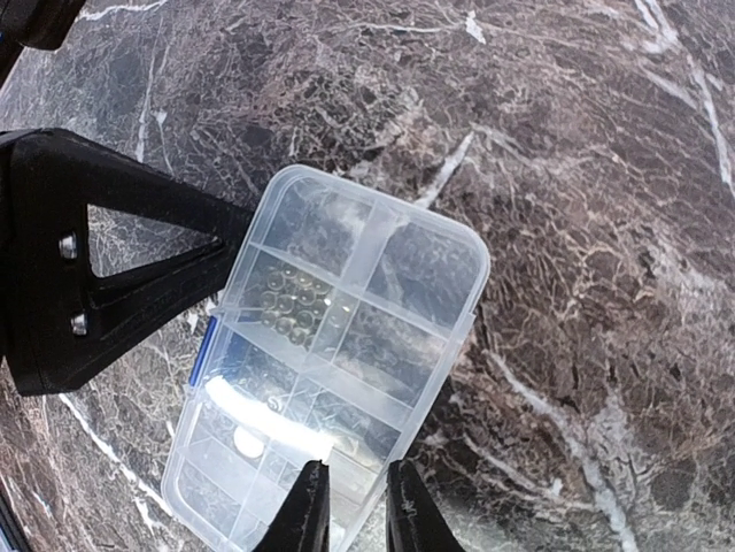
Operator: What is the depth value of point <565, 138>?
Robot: Approx. 10.0 centimeters
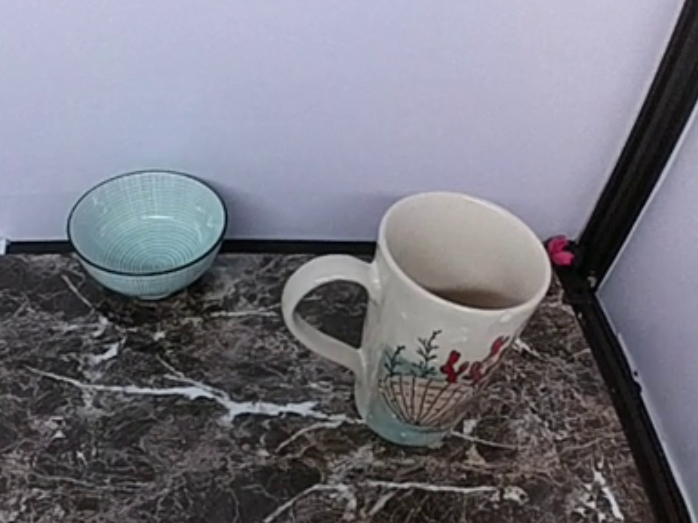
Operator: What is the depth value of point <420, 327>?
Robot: Approx. 30.4 centimeters
